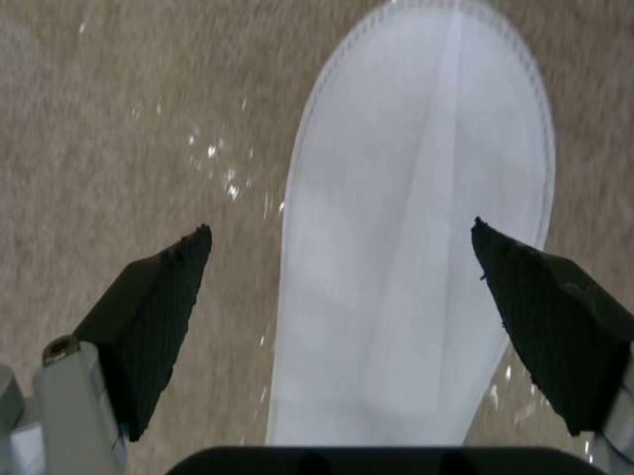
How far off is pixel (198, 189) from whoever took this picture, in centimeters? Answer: ~18.6 centimeters.
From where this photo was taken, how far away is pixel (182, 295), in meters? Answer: ~0.097 meters.
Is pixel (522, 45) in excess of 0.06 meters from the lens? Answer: Yes.
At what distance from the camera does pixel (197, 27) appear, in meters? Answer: ~0.172 meters.
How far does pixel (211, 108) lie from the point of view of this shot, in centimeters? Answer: ~17.7 centimeters.
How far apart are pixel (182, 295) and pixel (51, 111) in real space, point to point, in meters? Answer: ~0.194 meters.
